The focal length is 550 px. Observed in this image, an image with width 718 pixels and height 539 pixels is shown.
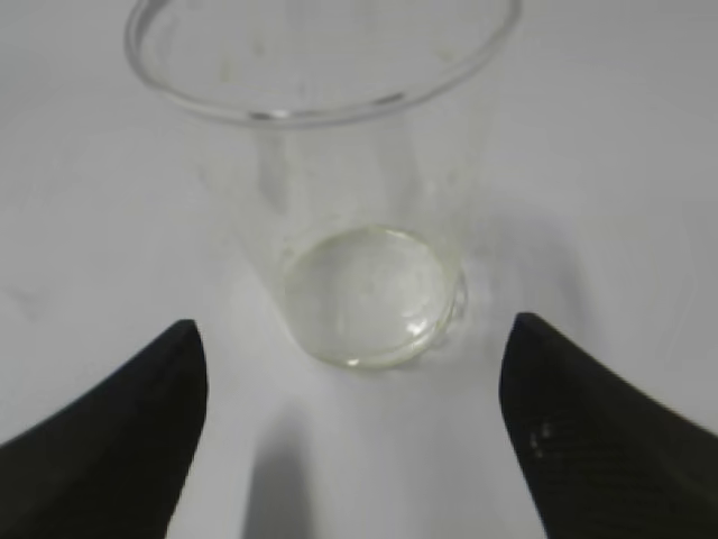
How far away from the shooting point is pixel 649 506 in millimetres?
70

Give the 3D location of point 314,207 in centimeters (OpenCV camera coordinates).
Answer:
(-1.6, -1.4, 18.7)

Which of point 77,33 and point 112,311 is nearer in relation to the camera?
point 112,311

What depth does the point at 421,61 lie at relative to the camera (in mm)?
240

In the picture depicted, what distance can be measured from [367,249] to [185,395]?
3.20 inches

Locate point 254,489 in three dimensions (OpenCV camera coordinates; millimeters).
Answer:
(-25, 56, 129)

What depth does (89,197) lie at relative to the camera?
199 millimetres

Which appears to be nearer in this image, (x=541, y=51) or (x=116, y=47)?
(x=541, y=51)

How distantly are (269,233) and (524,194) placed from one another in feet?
0.281

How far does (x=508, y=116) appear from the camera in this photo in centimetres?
21.2

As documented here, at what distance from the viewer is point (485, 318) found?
0.154 m

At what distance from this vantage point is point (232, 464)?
13.3 centimetres

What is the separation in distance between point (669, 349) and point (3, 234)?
20.9cm

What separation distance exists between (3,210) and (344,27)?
0.164 m

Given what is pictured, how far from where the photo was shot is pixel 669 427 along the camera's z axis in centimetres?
8.0

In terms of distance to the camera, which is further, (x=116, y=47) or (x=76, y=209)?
(x=116, y=47)

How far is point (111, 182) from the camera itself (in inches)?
8.00

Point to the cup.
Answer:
[336,167]
